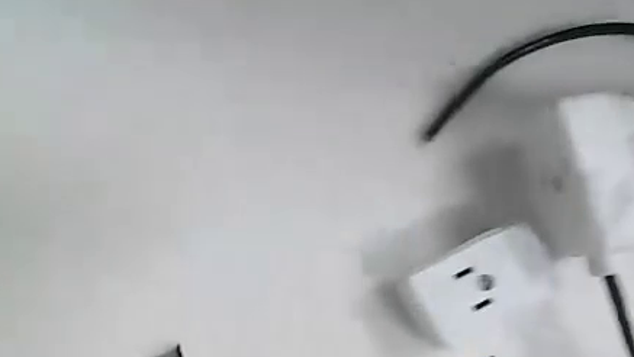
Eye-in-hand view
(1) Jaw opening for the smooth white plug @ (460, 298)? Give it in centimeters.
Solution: About 3.5cm across.
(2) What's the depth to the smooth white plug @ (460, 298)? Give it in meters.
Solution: Approximately 0.251m.
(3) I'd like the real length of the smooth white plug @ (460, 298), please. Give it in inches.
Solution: I'd guess 2.3in.
